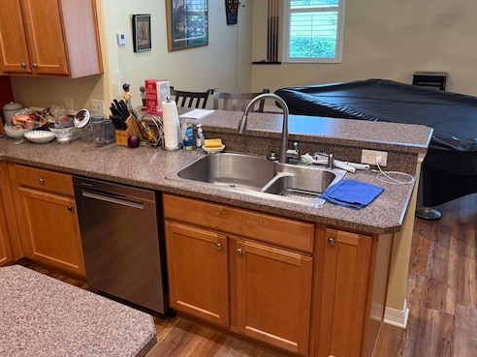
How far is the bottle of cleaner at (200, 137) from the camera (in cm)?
263.9
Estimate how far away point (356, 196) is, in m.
1.904
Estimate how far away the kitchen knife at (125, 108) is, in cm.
279.5
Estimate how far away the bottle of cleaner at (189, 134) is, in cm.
264.1
